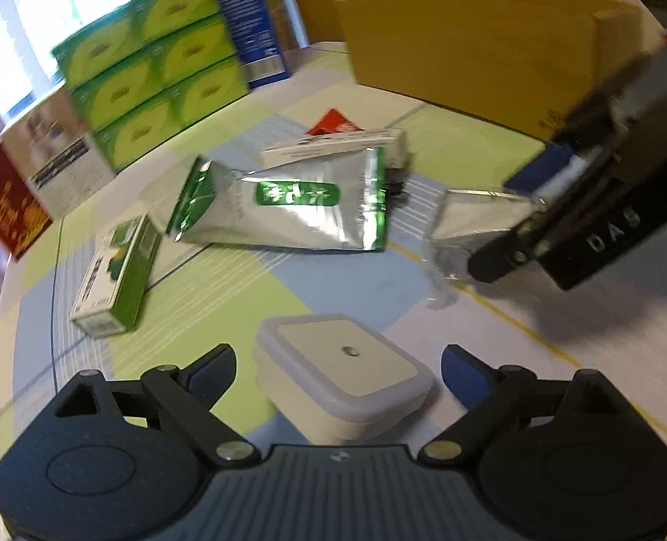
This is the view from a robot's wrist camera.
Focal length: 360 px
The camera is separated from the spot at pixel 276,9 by 532 mm.
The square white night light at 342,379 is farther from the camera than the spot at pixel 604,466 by 73 mm.
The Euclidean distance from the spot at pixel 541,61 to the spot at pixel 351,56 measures 279 mm.
